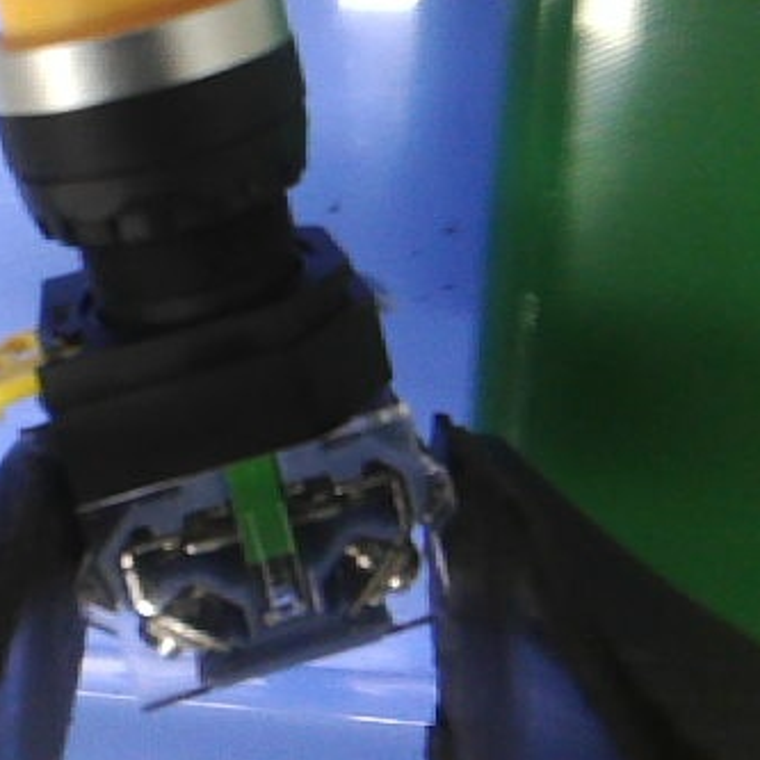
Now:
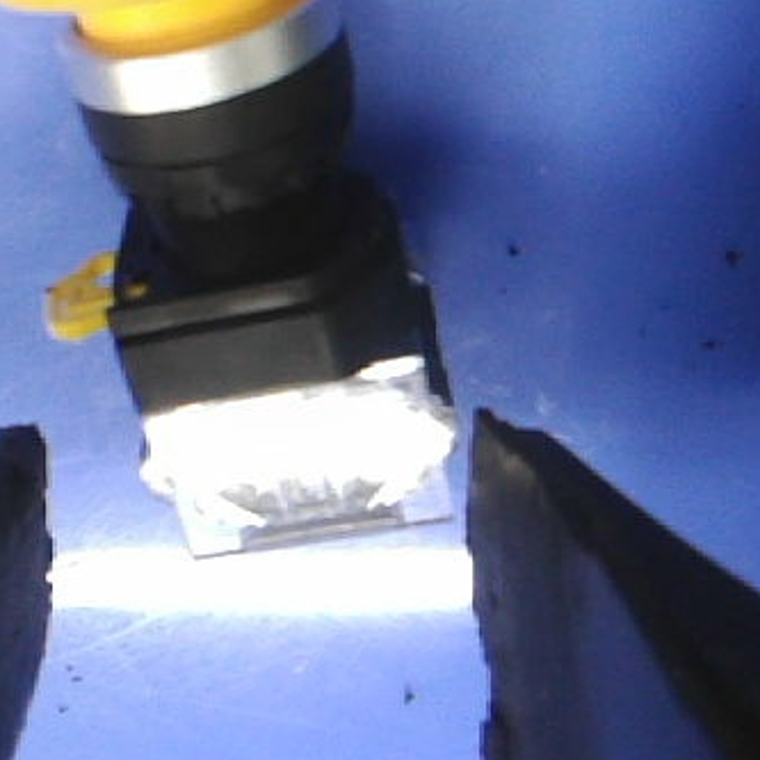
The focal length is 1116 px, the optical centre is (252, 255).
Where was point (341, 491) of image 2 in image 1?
moved
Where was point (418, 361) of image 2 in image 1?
moved
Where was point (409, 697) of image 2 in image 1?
hidden
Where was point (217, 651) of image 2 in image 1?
hidden
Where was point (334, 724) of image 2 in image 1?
hidden
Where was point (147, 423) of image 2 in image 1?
moved
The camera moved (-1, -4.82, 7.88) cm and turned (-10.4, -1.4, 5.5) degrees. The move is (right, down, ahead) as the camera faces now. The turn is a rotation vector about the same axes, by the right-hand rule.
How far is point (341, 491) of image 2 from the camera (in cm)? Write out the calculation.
Match in image 1: it moved, so can't triangulate
Depth by eye ≈ 12.6 cm
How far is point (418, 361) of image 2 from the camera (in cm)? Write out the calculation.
Match in image 1: it moved, so can't triangulate
Depth by eye ≈ 11.9 cm
